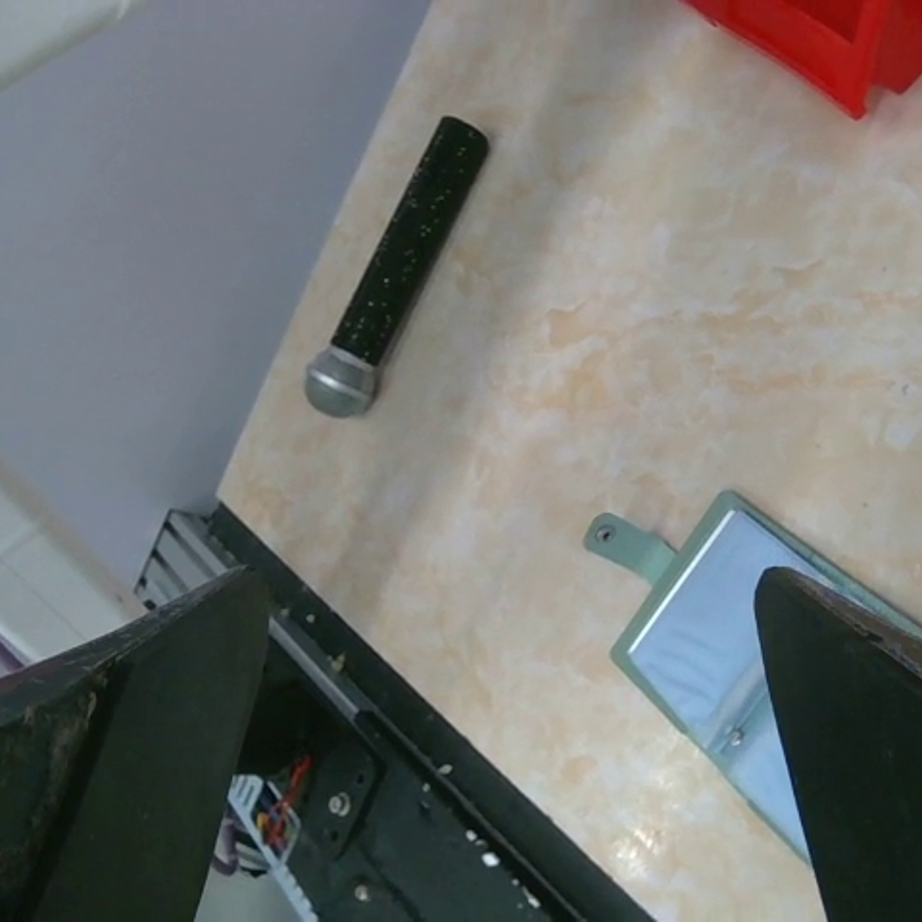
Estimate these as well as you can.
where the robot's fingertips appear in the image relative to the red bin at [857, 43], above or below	below
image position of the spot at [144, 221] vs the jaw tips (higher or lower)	higher
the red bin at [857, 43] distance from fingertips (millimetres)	336
